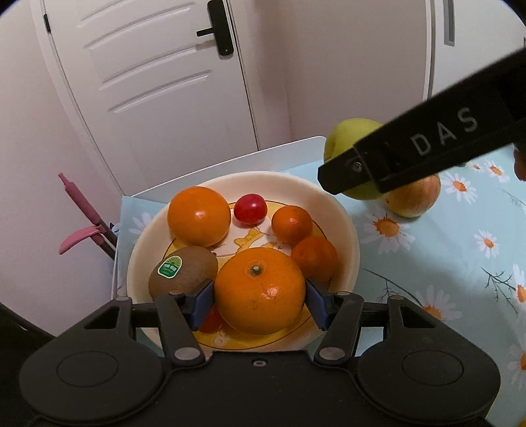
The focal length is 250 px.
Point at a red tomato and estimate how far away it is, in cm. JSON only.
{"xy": [251, 208], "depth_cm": 23.5}
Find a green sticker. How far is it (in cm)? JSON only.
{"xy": [168, 269], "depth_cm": 17.9}
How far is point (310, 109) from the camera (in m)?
0.909
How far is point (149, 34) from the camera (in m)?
0.689
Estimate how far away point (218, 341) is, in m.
0.170
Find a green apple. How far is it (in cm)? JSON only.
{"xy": [349, 131], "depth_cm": 12.7}
